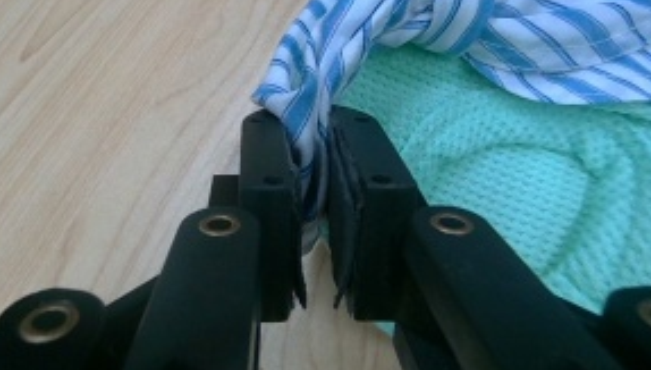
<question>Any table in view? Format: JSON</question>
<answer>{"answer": true}</answer>
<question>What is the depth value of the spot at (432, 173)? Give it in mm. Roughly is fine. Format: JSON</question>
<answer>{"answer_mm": 119}</answer>
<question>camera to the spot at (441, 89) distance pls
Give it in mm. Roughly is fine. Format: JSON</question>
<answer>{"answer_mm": 124}</answer>
